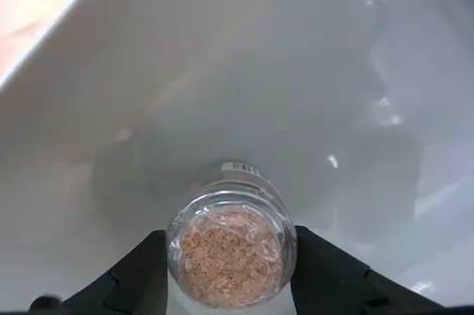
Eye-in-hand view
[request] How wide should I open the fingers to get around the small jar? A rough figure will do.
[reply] 38 mm
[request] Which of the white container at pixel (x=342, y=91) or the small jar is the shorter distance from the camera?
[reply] the small jar
